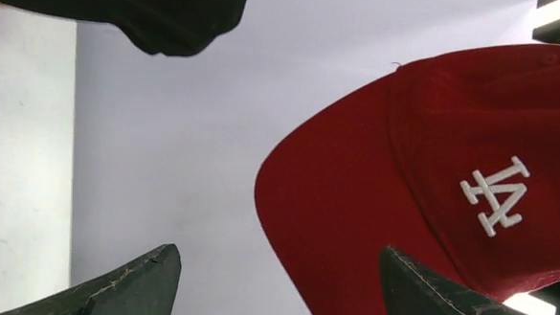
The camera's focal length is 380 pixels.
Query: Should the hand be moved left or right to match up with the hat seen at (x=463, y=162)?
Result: right
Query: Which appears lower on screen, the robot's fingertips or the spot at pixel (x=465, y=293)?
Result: the spot at pixel (x=465, y=293)
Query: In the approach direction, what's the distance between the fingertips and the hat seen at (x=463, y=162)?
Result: 5.7 cm
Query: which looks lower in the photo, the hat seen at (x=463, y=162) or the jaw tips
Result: the jaw tips
